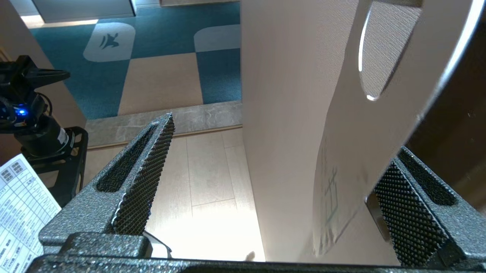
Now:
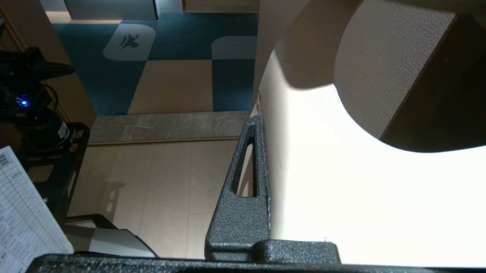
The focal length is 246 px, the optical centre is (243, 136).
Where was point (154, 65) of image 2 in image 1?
[138, 63]
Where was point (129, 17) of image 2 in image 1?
[105, 16]
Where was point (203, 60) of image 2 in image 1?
[187, 54]
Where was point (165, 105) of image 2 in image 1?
[154, 102]
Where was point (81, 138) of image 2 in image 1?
[80, 142]
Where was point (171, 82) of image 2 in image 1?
[158, 79]
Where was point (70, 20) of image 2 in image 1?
[43, 24]
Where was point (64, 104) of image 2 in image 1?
[53, 111]
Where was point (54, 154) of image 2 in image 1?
[57, 159]
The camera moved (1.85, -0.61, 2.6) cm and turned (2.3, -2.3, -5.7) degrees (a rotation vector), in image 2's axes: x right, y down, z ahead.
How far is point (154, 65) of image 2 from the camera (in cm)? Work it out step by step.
Same point in image 1: (138, 63)
Lens distortion: small
Corrected for the turn = (138, 63) rotated by (-2.3, 2.3, 5.7) degrees = (158, 65)
Parallax in x = 158 - 154 = 4 px, too small to triangulate
Depth by eye ≈ 202.1 cm
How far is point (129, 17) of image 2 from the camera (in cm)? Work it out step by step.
Same point in image 1: (105, 16)
Lens distortion: small
Corrected for the turn = (105, 16) rotated by (-2.3, 2.3, 5.7) degrees = (132, 18)
Parallax in x = 132 - 129 = 3 px, too small to triangulate
Depth by eye ≈ 273.5 cm
